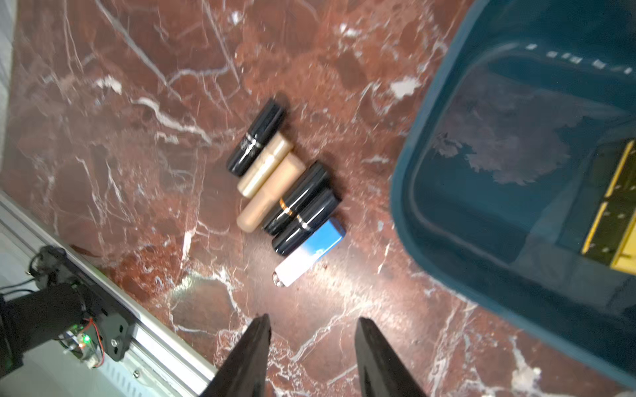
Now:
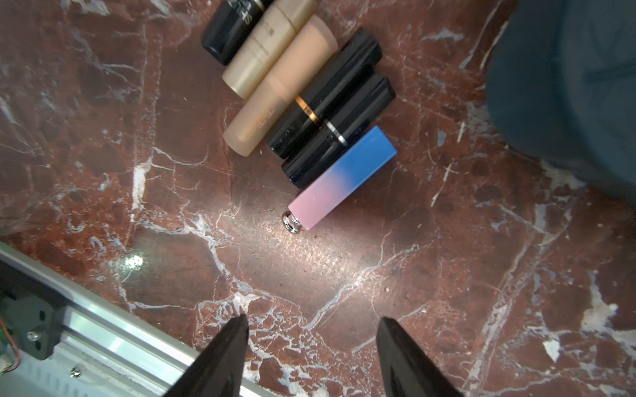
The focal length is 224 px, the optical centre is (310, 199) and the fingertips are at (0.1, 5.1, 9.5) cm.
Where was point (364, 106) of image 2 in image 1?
[319, 207]
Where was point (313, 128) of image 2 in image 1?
[290, 219]
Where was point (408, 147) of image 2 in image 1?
[358, 230]
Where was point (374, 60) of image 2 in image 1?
[324, 181]
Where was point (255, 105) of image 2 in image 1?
[255, 203]
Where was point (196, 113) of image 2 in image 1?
[223, 201]
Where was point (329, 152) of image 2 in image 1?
[300, 235]
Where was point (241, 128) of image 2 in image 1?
[247, 216]
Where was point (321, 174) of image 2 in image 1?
[295, 248]
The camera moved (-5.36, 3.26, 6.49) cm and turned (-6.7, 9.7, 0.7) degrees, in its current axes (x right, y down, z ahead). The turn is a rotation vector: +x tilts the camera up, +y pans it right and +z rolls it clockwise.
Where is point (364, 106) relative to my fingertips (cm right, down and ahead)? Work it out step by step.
In image 1: (319, 207)
Lens distortion: small
Without the rotation = (319, 207) rotated by (6.7, -9.7, -0.7) degrees = (281, 181)
Shift in x = 281 - 364 = -83 px
Pixels from centre = 281 - 310 = -29 px
Depth = (focal length * move right - pixels from centre * move ahead) / shift = (224 * (-5.36) - (-29) * 6.49) / (-83) = (-1200.64 - (-188.21)) / (-83) = -1012.43 / (-83) = 12.2 cm
Right of the camera ≈ 2.9 cm
Down from the camera ≈ -4.7 cm
From the fingertips = (right, down, depth) - fingertips = (2.9, -4.7, 12.2) - (0.1, 5.1, 9.5) = (2.8, -9.8, 2.7) cm
Between the fingers? no
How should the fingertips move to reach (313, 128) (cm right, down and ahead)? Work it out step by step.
In image 1: (290, 219)
Lens distortion: small, but non-square pixels can throw off triangulation
Estimated depth ≈ 13.2 cm
Right of the camera ≈ 0.2 cm
Down from the camera ≈ -3.9 cm
From the fingertips = (right, down, depth) - fingertips = (0.2, -3.9, 13.2) - (0.1, 5.1, 9.5) = (0.1, -9.0, 3.7) cm
Between the fingers? no
